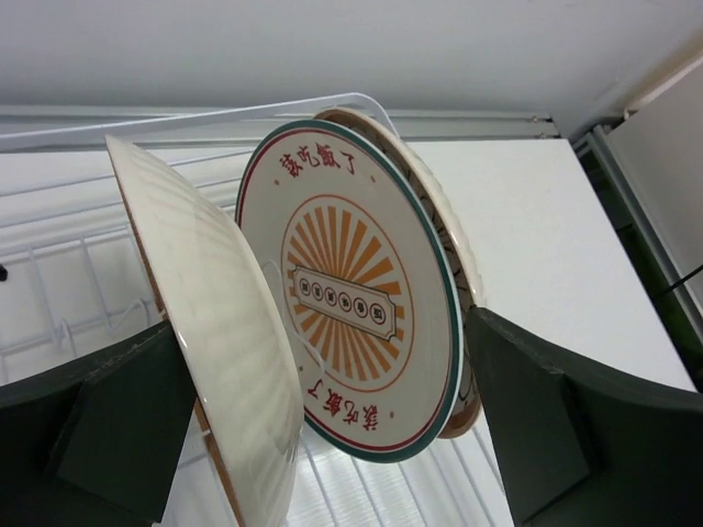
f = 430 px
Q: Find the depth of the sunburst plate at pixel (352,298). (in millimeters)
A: It's 257 mm away.
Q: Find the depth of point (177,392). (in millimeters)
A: It's 123 mm away.
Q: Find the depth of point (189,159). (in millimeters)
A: It's 376 mm away.
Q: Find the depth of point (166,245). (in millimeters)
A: It's 120 mm away.
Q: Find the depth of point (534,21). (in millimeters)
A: It's 484 mm away.
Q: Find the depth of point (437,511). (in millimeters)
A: It's 337 mm away.
